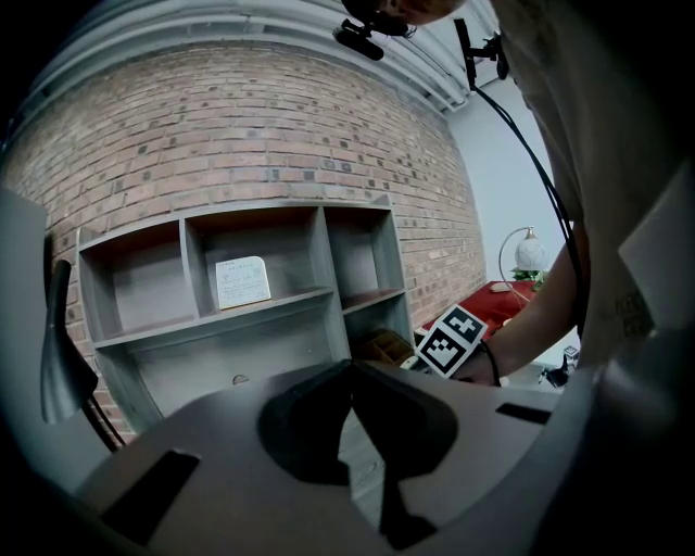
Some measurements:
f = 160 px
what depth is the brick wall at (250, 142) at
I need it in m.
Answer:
In camera coordinates, the brick wall at (250, 142) has a depth of 0.407 m.
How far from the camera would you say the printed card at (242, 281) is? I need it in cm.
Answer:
The z-distance from the camera to the printed card at (242, 281) is 35.5 cm.
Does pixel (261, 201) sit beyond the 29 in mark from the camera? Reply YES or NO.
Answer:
NO
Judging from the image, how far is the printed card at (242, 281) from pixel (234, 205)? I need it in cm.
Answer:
The actual distance between the printed card at (242, 281) and pixel (234, 205) is close to 17.5 cm.
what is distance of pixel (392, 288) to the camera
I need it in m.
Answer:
In camera coordinates, pixel (392, 288) has a depth of 0.583 m.
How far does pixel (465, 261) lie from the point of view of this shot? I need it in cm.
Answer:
In camera coordinates, pixel (465, 261) has a depth of 110.1 cm.
